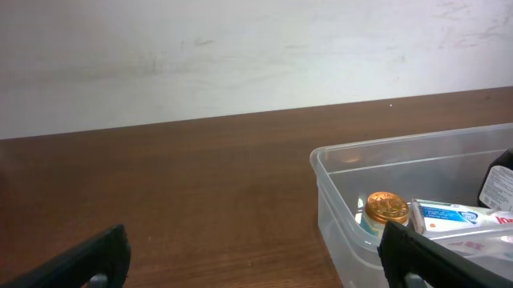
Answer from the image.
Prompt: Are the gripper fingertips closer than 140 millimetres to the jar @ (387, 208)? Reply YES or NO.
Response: NO

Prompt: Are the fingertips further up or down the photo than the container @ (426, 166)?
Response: down

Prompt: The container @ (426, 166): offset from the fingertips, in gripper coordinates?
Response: 202 millimetres right, then 88 millimetres down, then 195 millimetres forward

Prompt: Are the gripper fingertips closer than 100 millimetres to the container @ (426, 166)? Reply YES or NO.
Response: NO

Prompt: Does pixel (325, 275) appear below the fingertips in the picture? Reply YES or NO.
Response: YES

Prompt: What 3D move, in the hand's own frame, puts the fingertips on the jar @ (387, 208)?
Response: 131 millimetres right, then 100 millimetres down, then 134 millimetres forward

